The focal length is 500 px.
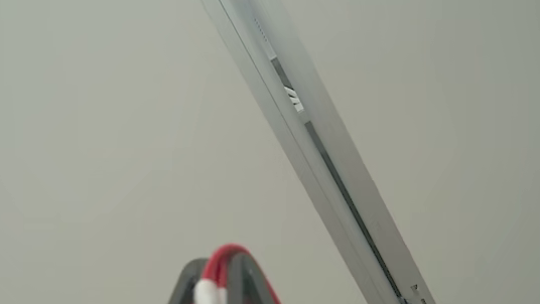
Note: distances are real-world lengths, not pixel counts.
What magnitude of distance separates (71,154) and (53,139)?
0.103ft

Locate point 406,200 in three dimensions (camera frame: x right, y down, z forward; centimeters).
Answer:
(15.9, 5.9, 60.3)

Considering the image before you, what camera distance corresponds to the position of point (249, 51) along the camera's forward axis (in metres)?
0.61

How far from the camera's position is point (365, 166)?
0.61 m

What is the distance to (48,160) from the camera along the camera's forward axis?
66.3 centimetres

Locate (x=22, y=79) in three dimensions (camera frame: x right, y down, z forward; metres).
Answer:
(-0.332, -0.099, 0.652)

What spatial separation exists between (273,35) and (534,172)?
32.6 cm

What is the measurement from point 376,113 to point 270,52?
14.1 centimetres

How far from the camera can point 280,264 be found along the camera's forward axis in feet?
2.08

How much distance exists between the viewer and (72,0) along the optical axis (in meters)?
0.63

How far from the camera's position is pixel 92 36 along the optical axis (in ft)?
2.07

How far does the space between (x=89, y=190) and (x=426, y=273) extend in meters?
0.45

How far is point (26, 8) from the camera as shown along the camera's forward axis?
638mm

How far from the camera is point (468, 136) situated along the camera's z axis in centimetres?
58.0

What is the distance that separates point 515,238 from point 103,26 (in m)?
0.55

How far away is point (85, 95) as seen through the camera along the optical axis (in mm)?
642

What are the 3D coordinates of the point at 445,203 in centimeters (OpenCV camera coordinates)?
(20.1, 6.2, 59.3)

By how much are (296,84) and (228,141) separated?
0.11 m

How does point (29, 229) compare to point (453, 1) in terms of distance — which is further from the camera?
point (29, 229)
